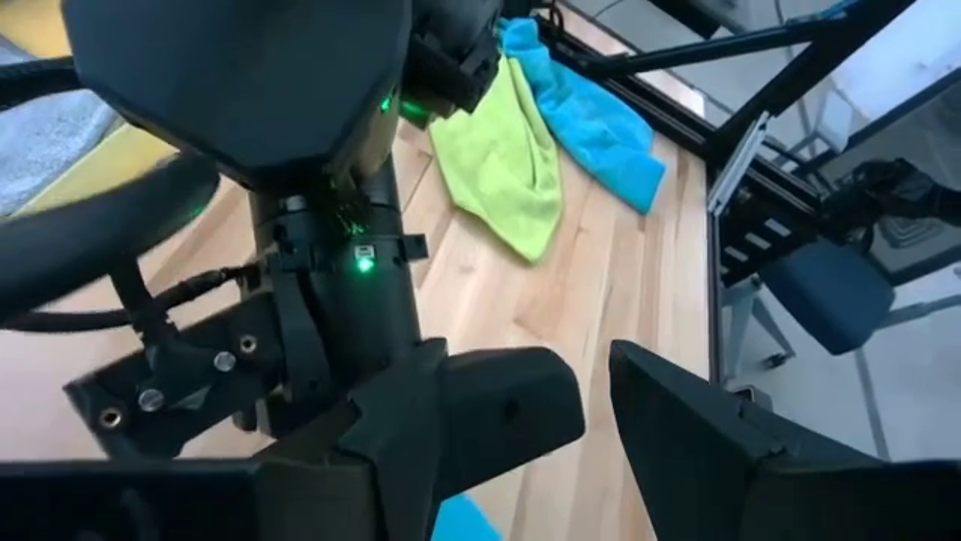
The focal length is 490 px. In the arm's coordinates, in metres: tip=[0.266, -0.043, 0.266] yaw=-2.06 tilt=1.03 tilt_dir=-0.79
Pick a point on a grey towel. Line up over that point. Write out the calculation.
Grey towel: at (54, 126)
Where the gripper would land: (312, 522)
Offset right in the image: about -0.228 m
Offset up in the image: about 0.230 m
Image right, in the arm's axes = (cos(yaw), sin(yaw)) = (cos(-2.06), sin(-2.06)) = (-0.470, -0.883)
Image up, in the arm's axes = (-sin(yaw), cos(yaw)) = (0.883, -0.470)
Move = offset right * image right + offset up * image up = -0.228 * (-0.470, -0.883) + 0.230 * (0.883, -0.470) = (0.310, 0.093) m
New position = tip + move = (0.266, -0.043) + (0.310, 0.093) = (0.576, 0.050) m
Distance to move = sqrt(0.310^2 + 0.093^2) = 0.324 m
Lined up to begin with (within 0.02 m)? 0.324 >= 0.02, so no
